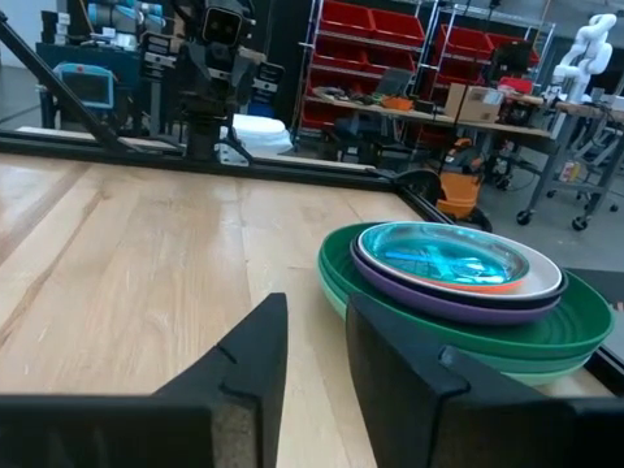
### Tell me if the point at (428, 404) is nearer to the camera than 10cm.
Yep

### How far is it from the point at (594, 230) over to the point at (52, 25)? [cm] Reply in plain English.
A string stretched from the point at (594, 230) to the point at (52, 25) would measure 422.5cm.

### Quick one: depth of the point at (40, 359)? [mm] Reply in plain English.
Relative to the camera, the point at (40, 359) sits at a depth of 283mm.

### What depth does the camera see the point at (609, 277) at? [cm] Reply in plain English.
From the viewpoint of this photo, the point at (609, 277) is 295.7cm away.

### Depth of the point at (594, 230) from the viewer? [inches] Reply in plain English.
The distance between the lens and the point at (594, 230) is 147.6in.

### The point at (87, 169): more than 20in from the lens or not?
Yep

